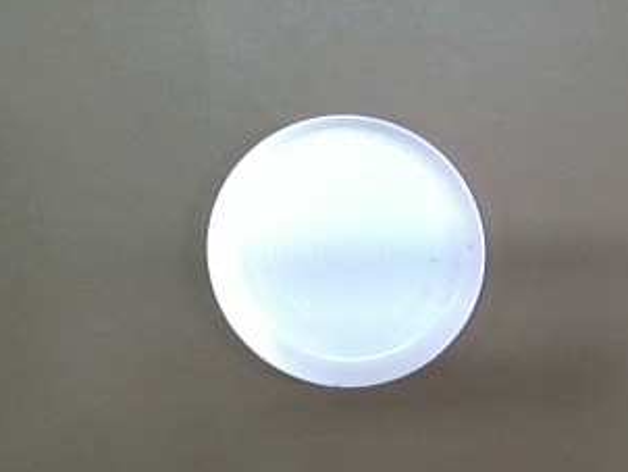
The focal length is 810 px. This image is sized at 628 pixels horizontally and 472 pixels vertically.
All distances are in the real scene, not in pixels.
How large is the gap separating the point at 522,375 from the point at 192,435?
0.796 ft

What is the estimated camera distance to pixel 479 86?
1.734 ft

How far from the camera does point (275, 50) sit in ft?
1.779

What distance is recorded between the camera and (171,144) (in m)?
0.560

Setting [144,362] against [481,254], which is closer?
[481,254]

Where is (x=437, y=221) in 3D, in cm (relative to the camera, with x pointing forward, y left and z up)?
(54.1, -8.4, 1.0)

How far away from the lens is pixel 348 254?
1.817ft

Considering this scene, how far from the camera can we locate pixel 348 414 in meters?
0.575

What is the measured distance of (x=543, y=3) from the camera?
0.515m

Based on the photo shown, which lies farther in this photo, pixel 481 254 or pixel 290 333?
pixel 290 333

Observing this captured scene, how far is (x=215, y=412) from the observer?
588 mm

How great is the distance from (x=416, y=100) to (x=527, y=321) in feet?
0.557

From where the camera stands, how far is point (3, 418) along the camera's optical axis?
609 mm

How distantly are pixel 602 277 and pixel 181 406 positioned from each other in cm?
31.2

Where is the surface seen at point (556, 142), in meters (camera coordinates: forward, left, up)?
(0.528, -0.163, 0.063)

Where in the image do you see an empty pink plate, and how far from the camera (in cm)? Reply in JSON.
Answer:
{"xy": [346, 254], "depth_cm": 55.4}

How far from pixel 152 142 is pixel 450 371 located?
256 millimetres
